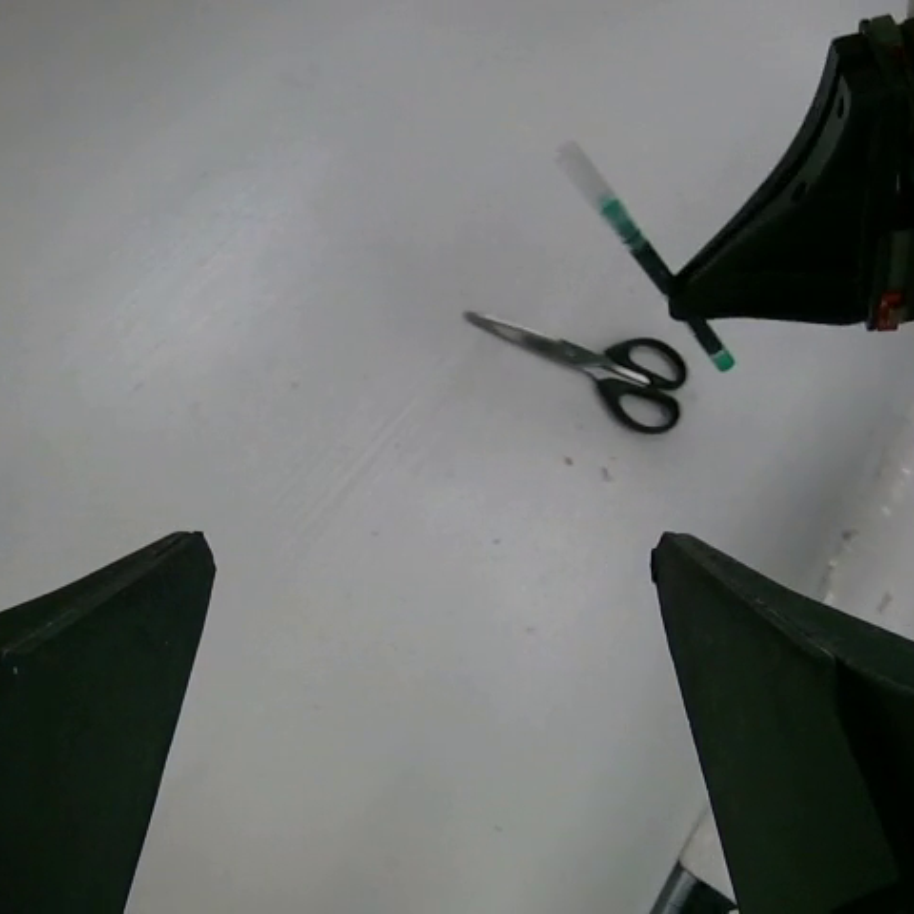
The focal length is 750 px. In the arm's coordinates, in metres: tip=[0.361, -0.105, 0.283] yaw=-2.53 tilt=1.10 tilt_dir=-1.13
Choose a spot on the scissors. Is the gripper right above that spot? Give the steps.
Scissors: at (614, 370)
Where the gripper would land: (287, 583)
Error right in the image: about 0.203 m
Error up in the image: about 0.138 m
Image right, in the arm's axes = (cos(yaw), sin(yaw)) = (cos(-2.53), sin(-2.53)) = (-0.819, -0.574)
Image up, in the arm's axes = (-sin(yaw), cos(yaw)) = (0.574, -0.819)
Move = error right * image right + error up * image up = 0.203 * (-0.819, -0.574) + 0.138 * (0.574, -0.819) = (-0.087, -0.230) m
Target = tip + move = (0.361, -0.105) + (-0.087, -0.230) = (0.274, -0.335) m
Length of the move = sqrt((-0.087)^2 + (-0.230)^2) = 0.246 m
Lined up (within 0.02 m)? 0.246 >= 0.02, so no
